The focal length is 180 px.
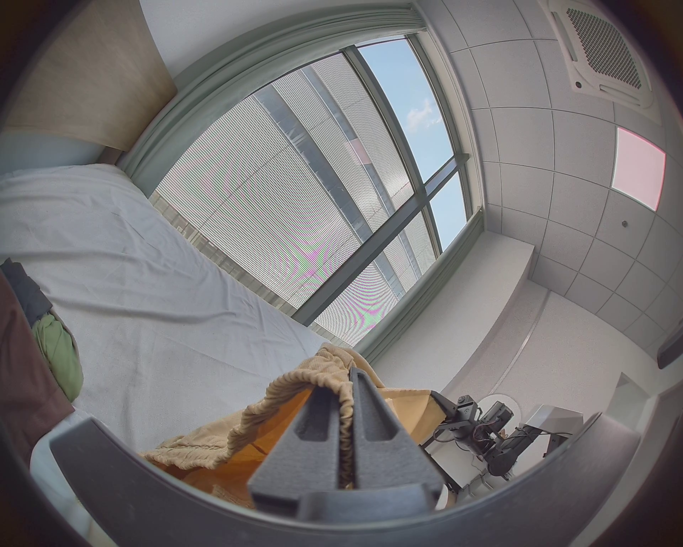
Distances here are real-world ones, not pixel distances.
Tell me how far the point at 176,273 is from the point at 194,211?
0.538 metres

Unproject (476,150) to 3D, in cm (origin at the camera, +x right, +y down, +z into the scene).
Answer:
(153.2, -140.9, 156.1)

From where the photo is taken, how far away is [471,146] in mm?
1624

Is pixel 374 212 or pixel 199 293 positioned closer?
pixel 199 293

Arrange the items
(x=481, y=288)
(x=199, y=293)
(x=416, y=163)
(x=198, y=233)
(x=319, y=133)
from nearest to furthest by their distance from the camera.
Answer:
(x=199, y=293), (x=198, y=233), (x=319, y=133), (x=416, y=163), (x=481, y=288)

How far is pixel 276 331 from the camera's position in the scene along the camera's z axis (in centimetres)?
92.2

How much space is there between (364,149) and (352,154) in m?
0.121

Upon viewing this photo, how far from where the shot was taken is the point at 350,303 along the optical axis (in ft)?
5.501

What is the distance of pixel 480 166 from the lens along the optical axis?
1.685 meters

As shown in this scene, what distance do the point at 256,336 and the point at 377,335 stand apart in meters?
1.404

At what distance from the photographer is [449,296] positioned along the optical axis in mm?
2111

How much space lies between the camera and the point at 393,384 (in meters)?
1.783

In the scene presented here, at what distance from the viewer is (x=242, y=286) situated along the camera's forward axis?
101.5 centimetres

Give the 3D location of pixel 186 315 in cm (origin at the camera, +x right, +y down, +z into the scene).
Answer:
(-46.3, 12.3, 44.3)

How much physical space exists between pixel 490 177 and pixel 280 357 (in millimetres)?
2782

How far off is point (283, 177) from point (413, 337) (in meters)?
2.062

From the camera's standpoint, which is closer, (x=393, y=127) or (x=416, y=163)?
(x=393, y=127)

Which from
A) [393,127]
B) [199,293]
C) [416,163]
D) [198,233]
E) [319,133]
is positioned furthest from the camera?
[416,163]

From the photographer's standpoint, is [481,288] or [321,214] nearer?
[321,214]

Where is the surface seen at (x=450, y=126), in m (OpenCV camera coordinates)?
(1.240, -1.681, 1.565)

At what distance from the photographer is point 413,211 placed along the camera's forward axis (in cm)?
159.4

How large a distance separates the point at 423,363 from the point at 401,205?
1.657m

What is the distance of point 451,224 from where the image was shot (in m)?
2.155
